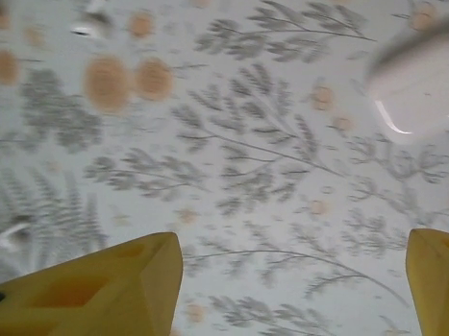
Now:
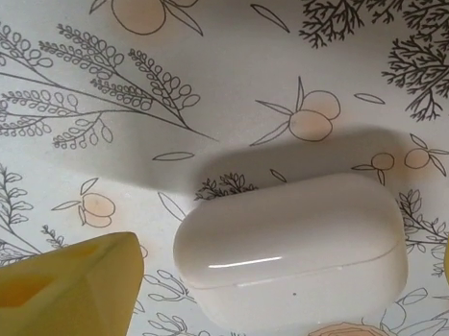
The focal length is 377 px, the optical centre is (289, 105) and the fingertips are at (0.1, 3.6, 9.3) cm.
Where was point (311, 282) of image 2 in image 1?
[433, 82]
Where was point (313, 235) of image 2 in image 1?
[428, 54]
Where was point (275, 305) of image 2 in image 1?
[418, 106]
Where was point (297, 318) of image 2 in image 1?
[435, 117]
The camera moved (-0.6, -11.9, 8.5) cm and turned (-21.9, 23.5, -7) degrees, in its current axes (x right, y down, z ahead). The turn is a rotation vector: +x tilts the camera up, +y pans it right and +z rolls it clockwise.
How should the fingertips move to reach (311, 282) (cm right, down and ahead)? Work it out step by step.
Same point in image 1: (433, 82)
Lens distortion: small
Corrected for the turn = (433, 82) rotated by (21.9, -23.5, 7) degrees = (287, -59)
Shift in y = -59 − 282 = -341 px
Pixels from centre = -59 − 105 = -164 px
Depth = (focal length × move down − pixels from centre × move ahead) ÷ shift = (377 × (-11.9) − (-164) × 8.5) ÷ (-341) = (-4486.3 − (-1394)) ÷ (-341) = -3092.3 ÷ (-341) = 9.1 cm
Right of the camera = (x − centre x) × depth ÷ focal length = (311 − 289) × 9.1 ÷ 377 = 0.5 cm
Down from the camera = (y − centre y) × depth ÷ focal length = (282 − 105) × 9.1 ÷ 377 = 4.3 cm
From the fingertips = (right, down, depth) − fingertips = (0.5, 4.3, 9.1) − (0.1, 3.6, 9.3) = (0.4, 0.7, -0.2) cm
Between the fingers? yes
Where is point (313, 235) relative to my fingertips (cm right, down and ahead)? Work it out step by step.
Same point in image 1: (428, 54)
Lens distortion: small
Corrected for the turn = (428, 54) rotated by (21.9, -23.5, 7) degrees = (288, -91)
Shift in y = -91 − 235 = -326 px
Pixels from centre = -91 − 105 = -196 px
Depth = (focal length × move down − pixels from centre × move ahead) ÷ shift = (377 × (-11.9) − (-196) × 8.5) ÷ (-326) = (-4486.3 − (-1666)) ÷ (-326) = -2820.3 ÷ (-326) = 8.7 cm
Right of the camera = (x − centre x) × depth ÷ focal length = (313 − 289) × 8.7 ÷ 377 = 0.6 cm
Down from the camera = (y − centre y) × depth ÷ focal length = (235 − 105) × 8.7 ÷ 377 = 3.0 cm
From the fingertips = (right, down, depth) − fingertips = (0.6, 3.0, 8.7) − (0.1, 3.6, 9.3) = (0.5, -0.6, -0.6) cm
Between the fingers? yes
